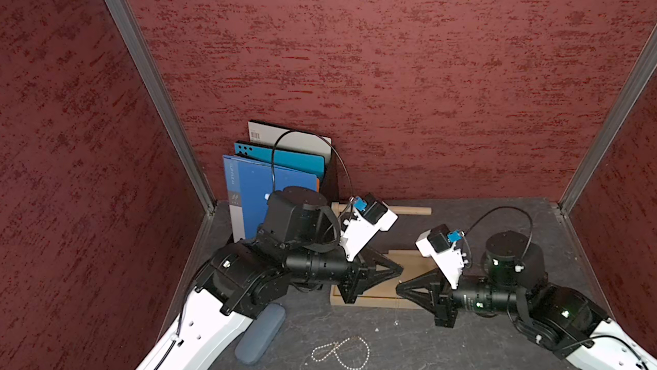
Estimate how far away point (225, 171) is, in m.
0.909
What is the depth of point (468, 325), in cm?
96.4
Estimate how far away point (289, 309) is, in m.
0.986
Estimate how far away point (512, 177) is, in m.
1.191
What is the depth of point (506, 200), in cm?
125.2
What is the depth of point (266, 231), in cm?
46.0
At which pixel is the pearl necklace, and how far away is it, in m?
(353, 354), 0.912 m
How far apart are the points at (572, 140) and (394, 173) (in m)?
0.524
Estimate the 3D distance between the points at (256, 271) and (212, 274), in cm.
5.3
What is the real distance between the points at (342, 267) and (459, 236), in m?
0.174
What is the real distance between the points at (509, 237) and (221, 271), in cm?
37.5
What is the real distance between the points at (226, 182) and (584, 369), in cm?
83.5
